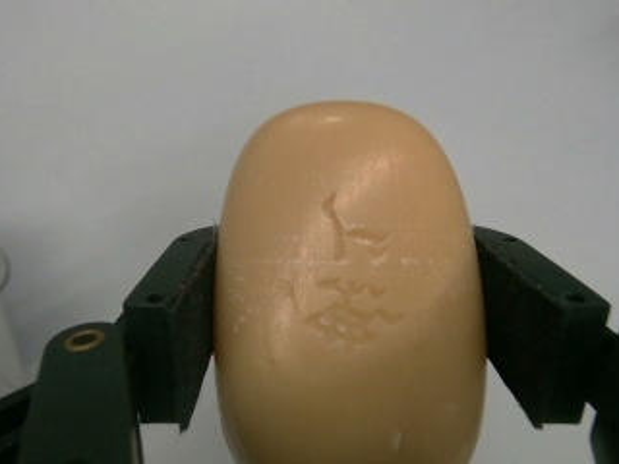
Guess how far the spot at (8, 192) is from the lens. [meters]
0.204 meters
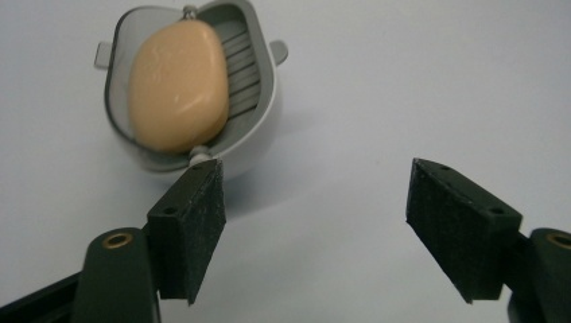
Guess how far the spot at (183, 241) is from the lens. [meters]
0.067 meters
